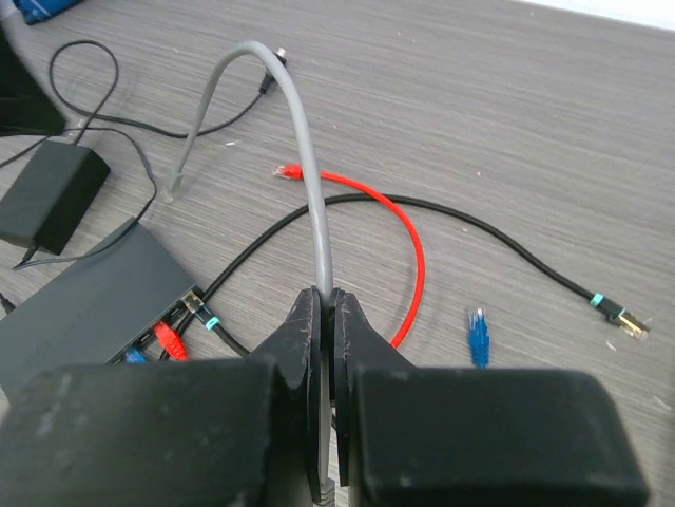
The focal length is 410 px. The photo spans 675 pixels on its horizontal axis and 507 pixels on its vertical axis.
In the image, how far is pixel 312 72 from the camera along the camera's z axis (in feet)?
1.542

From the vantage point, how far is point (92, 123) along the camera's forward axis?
0.466 metres

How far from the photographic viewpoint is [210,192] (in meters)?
0.408

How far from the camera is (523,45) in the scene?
0.461 meters

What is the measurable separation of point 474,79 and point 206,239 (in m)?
0.327

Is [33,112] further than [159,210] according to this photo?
No

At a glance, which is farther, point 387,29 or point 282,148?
point 387,29

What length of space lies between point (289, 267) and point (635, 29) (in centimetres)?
46.7

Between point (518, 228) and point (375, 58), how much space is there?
0.840 feet

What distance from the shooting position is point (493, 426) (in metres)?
0.031

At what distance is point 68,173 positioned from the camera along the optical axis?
389 mm

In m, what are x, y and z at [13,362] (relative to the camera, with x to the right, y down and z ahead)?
(-0.257, 0.086, 0.322)

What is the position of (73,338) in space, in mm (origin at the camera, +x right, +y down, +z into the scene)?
(-212, 68, 326)

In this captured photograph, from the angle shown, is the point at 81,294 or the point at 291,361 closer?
the point at 291,361

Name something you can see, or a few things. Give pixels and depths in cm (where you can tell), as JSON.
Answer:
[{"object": "grey cable", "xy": [305, 160]}, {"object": "red plug", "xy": [167, 341], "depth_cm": 32.6}, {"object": "black cable", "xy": [622, 315]}, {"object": "black teal-banded plug", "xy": [201, 312], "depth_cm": 33.6}]

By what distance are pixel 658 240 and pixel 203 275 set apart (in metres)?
0.394

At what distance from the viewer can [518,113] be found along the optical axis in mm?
419

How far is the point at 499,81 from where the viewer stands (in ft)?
1.443
